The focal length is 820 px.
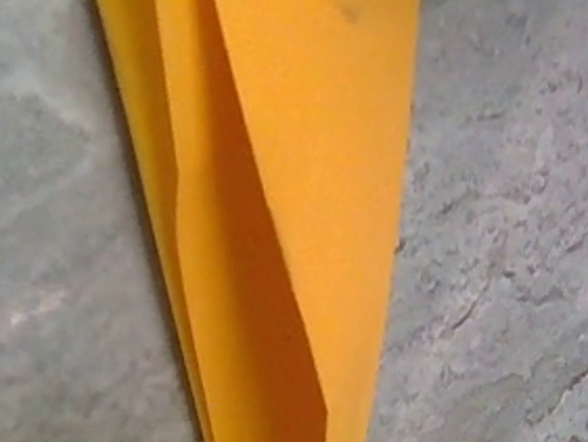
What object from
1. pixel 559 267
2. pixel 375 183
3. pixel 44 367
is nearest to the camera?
pixel 44 367

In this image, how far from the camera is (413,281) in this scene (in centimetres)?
9.8

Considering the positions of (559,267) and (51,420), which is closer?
(51,420)

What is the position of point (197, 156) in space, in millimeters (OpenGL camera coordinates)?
(-7, 5, -65)

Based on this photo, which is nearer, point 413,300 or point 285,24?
point 285,24

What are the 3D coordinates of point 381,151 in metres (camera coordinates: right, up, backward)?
(0.009, 0.007, -0.083)

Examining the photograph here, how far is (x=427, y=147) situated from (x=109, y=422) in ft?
0.161

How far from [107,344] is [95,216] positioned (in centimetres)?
1.0

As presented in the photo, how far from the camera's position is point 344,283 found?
0.267ft

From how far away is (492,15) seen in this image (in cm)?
10.1

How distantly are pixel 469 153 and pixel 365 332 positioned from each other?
1.18 inches

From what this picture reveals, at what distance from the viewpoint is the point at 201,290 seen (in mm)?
69

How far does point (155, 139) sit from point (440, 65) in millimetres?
43

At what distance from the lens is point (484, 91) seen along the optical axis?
0.103m

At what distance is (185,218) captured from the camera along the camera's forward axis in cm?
6.6

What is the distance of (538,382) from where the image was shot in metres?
0.132

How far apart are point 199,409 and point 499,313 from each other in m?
0.058

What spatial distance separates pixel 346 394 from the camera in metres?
0.084

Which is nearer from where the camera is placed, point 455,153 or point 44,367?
point 44,367

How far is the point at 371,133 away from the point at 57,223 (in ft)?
0.110

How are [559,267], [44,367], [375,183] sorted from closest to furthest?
[44,367], [375,183], [559,267]

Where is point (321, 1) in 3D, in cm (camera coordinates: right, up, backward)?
(0.2, 1.8, -7.2)

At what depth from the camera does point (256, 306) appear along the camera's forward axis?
73mm
